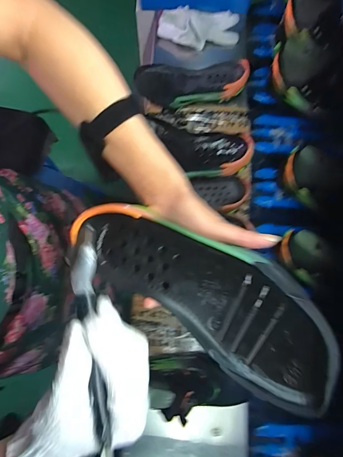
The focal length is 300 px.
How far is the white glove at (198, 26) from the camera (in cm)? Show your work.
Endpoints: (157, 24), (238, 34)
Actual span ≈ 20.4 cm
Span in pixels = √((238 - 157)² + (34 - 24)²) = 82 px
Distance from the camera = focal length · actual span / span in pixels = 300 · 20.4 / 82 = 74.6 cm
